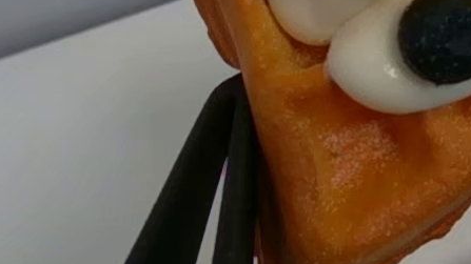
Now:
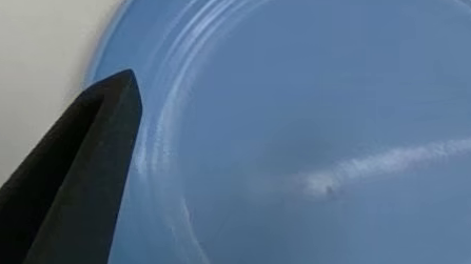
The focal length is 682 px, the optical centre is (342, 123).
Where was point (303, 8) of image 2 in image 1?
out of view
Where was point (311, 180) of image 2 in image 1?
out of view
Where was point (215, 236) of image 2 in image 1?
out of view
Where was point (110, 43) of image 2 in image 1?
out of view
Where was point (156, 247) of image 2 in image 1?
out of view
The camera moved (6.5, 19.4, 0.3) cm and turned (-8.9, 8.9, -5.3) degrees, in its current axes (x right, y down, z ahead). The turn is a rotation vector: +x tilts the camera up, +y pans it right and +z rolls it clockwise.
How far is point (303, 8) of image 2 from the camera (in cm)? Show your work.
Match in image 1: out of view, so can't triangulate
Depth ≈ 26.8 cm
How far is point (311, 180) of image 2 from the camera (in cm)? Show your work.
Match in image 1: out of view, so can't triangulate
Depth ≈ 25.4 cm
